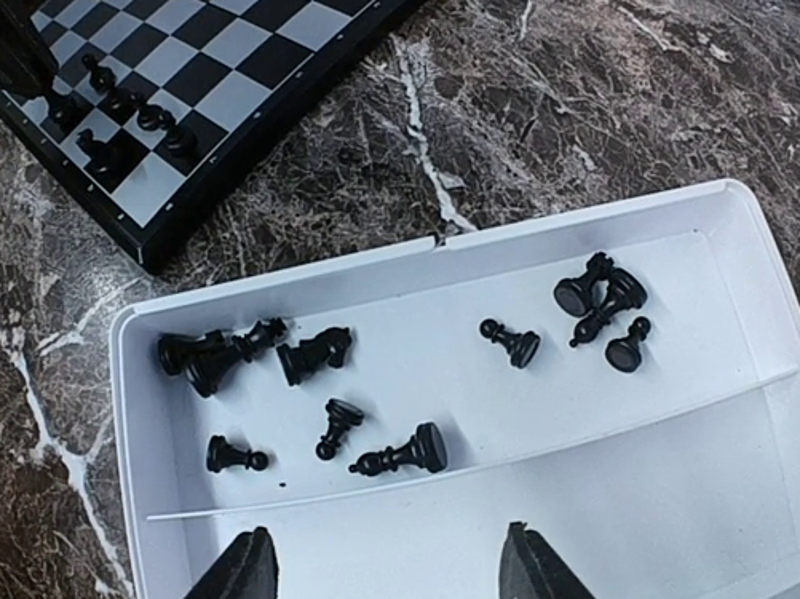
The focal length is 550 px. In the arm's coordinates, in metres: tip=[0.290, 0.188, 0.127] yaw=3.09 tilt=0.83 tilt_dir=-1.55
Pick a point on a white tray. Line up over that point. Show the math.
White tray: at (685, 483)
Going straight down, the gripper lands at: (412, 523)
Gap right in the picture ~ 0.112 m
Gap up in the picture ~ 0.008 m
Picture right, in the arm's axes = (cos(yaw), sin(yaw)) = (cos(3.09), sin(3.09)) = (-0.999, 0.052)
Picture up, in the arm's axes = (-sin(yaw), cos(yaw)) = (-0.052, -0.999)
Move = gap right * picture right + gap up * picture up = 0.112 * (-0.999, 0.052) + 0.008 * (-0.052, -0.999) = (-0.112, -0.002) m
Target = tip + move = (0.290, 0.188) + (-0.112, -0.002) = (0.178, 0.186) m
Distance to move = sqrt((-0.112)**2 + (-0.002)**2) = 0.112 m
Lined up before moving (within 0.02 m)? 0.112 >= 0.02, so no
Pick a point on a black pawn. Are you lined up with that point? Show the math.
Black pawn: at (522, 344)
Going straight down, the gripper lands at: (412, 523)
Gap right in the picture ~ 0.044 m
Gap up in the picture ~ 0.068 m
Picture right, in the arm's axes = (cos(yaw), sin(yaw)) = (cos(3.09), sin(3.09)) = (-0.999, 0.052)
Picture up, in the arm's axes = (-sin(yaw), cos(yaw)) = (-0.052, -0.999)
Move = gap right * picture right + gap up * picture up = 0.044 * (-0.999, 0.052) + 0.068 * (-0.052, -0.999) = (-0.047, -0.066) m
Target = tip + move = (0.290, 0.188) + (-0.047, -0.066) = (0.243, 0.122) m
Distance to move = sqrt((-0.047)**2 + (-0.066)**2) = 0.081 m
Lined up (within 0.02 m)? 0.081 >= 0.02, so no
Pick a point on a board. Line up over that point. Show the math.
Board: at (232, 23)
Going straight down, the gripper lands at: (412, 523)
Gap right in the picture ~ -0.101 m
Gap up in the picture ~ 0.263 m
Picture right, in the arm's axes = (cos(yaw), sin(yaw)) = (cos(3.09), sin(3.09)) = (-0.999, 0.052)
Picture up, in the arm's axes = (-sin(yaw), cos(yaw)) = (-0.052, -0.999)
Move = gap right * picture right + gap up * picture up = -0.101 * (-0.999, 0.052) + 0.263 * (-0.052, -0.999) = (0.087, -0.268) m
Target = tip + move = (0.290, 0.188) + (0.087, -0.268) = (0.377, -0.080) m
Distance to move = sqrt(0.087**2 + (-0.268)**2) = 0.282 m
Lined up before moving (within 0.02 m)? 0.282 >= 0.02, so no
